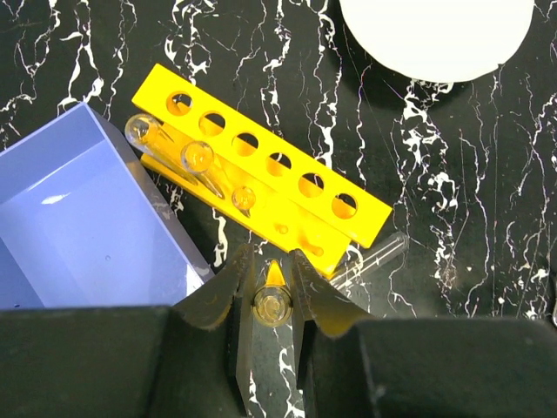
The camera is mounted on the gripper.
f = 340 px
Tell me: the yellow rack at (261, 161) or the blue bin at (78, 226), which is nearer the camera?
yellow rack
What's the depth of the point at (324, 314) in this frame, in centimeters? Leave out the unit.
7.7
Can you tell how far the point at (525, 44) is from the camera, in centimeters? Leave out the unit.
39.4
